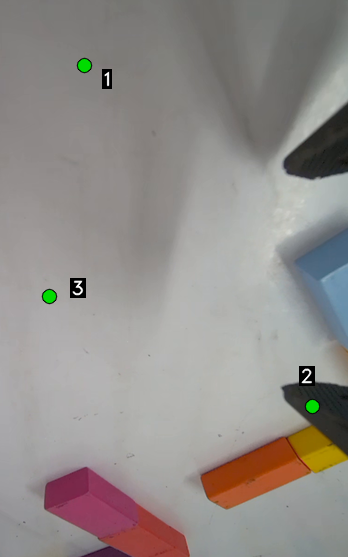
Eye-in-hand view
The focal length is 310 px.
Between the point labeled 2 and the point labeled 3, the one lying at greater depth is the point labeled 3.
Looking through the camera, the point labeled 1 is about 8 centimeters away.
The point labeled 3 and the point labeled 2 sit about 9 centimeters from each other.
